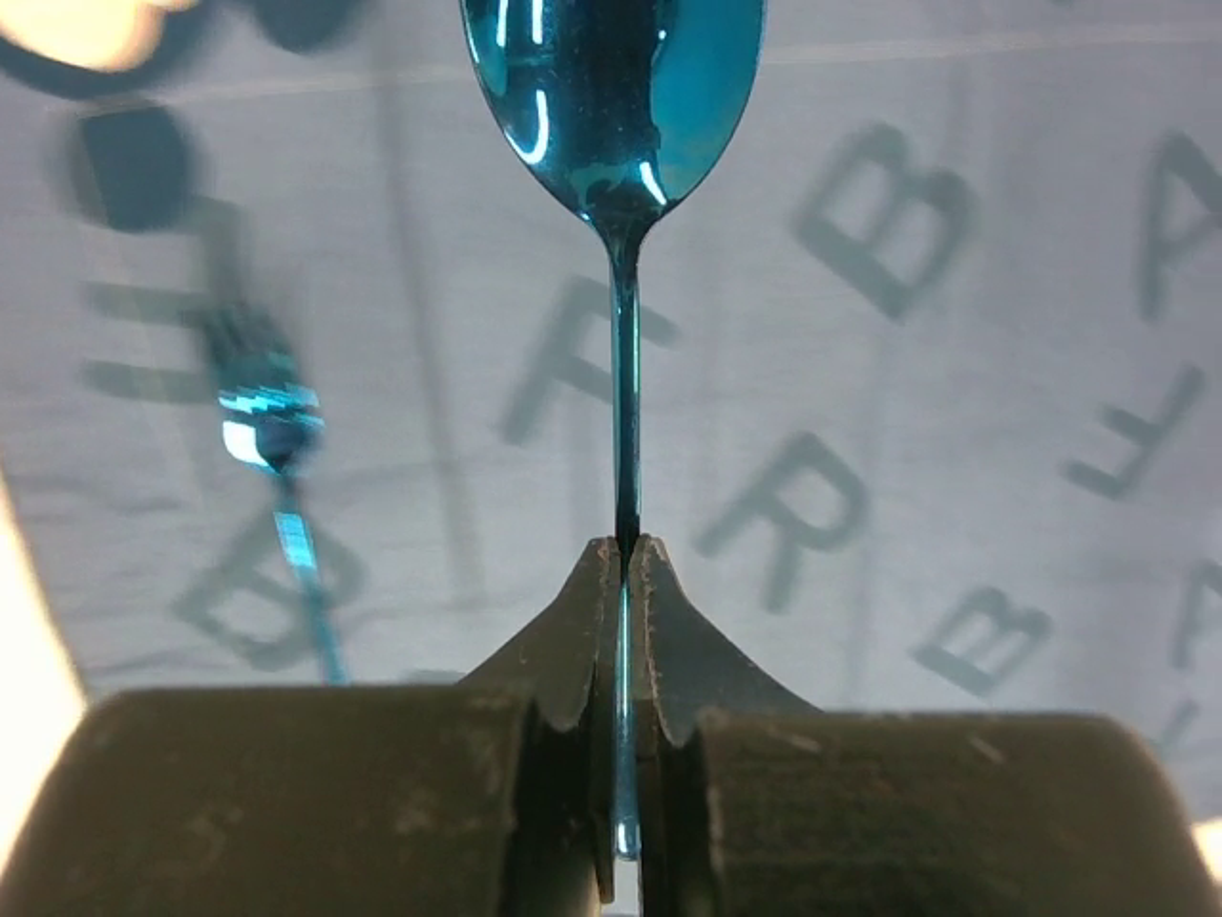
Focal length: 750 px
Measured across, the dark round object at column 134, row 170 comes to 3.0 cm.
